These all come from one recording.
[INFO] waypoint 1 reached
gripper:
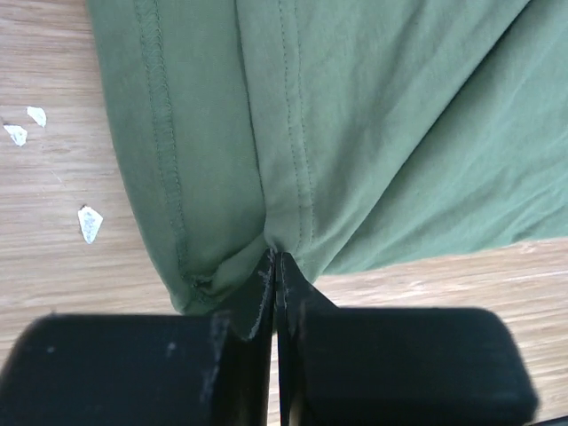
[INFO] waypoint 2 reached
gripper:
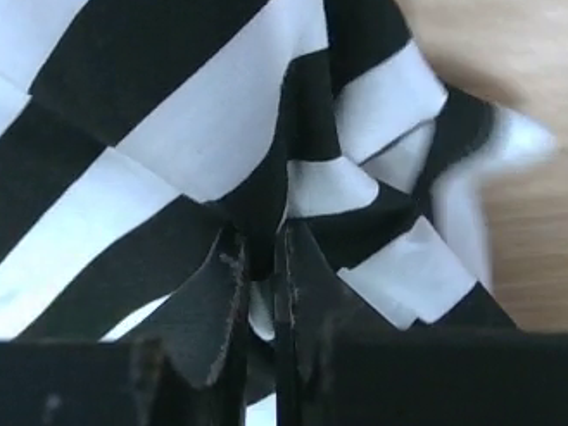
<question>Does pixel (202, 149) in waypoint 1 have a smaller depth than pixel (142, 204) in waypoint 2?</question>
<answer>Yes</answer>
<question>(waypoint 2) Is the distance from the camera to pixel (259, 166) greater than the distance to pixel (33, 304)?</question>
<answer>No</answer>
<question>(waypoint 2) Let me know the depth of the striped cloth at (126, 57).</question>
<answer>14.9 centimeters</answer>
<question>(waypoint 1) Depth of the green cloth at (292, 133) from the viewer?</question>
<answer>15.4 centimeters</answer>
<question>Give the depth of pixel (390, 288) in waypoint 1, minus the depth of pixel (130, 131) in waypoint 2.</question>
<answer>4.3 centimeters</answer>
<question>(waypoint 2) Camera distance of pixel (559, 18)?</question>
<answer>16.9 centimeters</answer>
